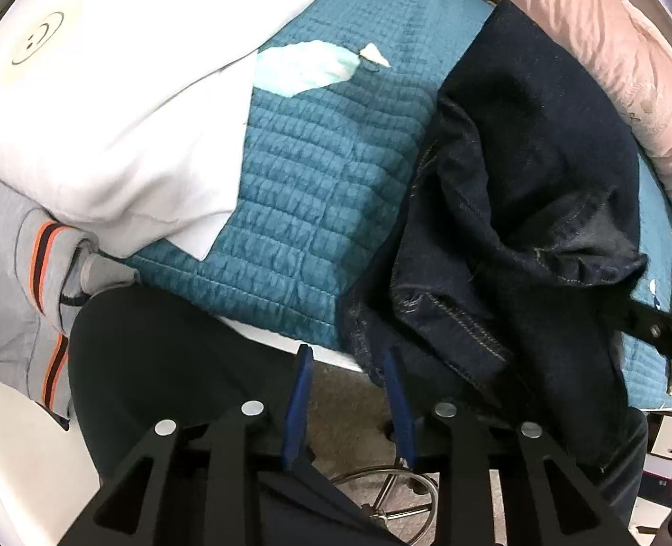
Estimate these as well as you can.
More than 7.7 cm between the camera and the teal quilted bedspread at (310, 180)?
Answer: yes
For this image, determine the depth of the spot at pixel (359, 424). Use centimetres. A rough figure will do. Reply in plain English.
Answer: 72 cm, roughly.
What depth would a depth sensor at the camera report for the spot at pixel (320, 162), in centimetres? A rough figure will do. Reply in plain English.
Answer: 19 cm from the camera.
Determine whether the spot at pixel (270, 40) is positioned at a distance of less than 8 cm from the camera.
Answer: no
